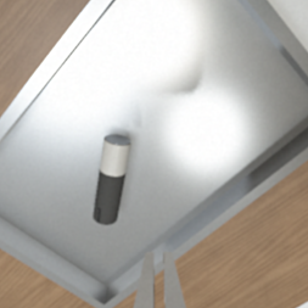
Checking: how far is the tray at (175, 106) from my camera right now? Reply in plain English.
Along the camera's viewing axis, the tray at (175, 106) is 160 mm out.

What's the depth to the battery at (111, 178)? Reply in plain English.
The camera depth at the battery at (111, 178) is 162 mm.

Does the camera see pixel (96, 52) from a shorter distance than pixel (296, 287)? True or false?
True.

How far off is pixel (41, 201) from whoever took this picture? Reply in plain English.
Pixel (41, 201) has a depth from the camera of 185 mm.

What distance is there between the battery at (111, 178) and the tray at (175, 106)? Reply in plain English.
The real-world distance between the battery at (111, 178) and the tray at (175, 106) is approximately 50 mm.

